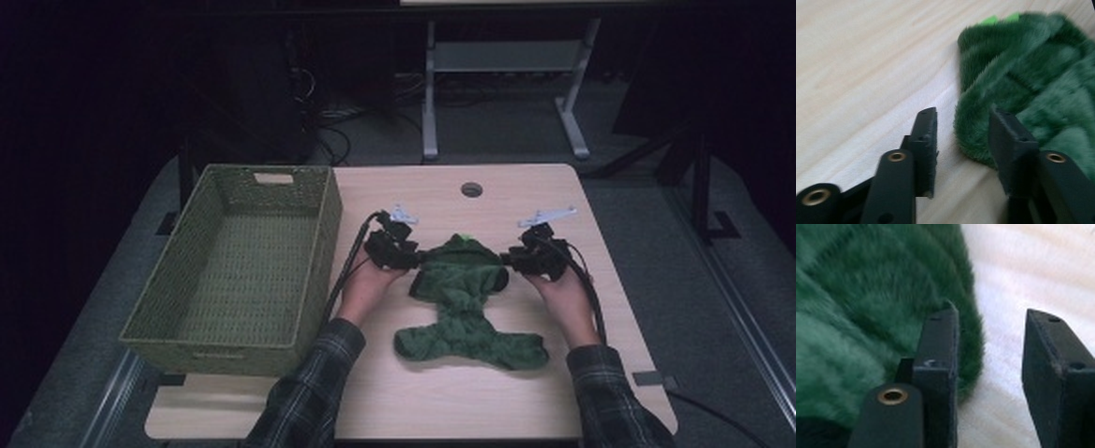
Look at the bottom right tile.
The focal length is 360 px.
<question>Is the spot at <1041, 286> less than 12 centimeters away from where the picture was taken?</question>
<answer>No</answer>
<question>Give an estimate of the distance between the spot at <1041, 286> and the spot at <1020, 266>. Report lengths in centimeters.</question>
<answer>~1.3 centimeters</answer>
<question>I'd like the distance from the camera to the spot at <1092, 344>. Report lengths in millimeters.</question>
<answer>~141 millimeters</answer>
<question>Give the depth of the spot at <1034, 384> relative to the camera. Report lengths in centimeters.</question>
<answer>~9.1 centimeters</answer>
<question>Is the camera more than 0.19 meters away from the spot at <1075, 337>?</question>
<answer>No</answer>
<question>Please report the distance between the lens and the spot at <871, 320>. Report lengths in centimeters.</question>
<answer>~10.5 centimeters</answer>
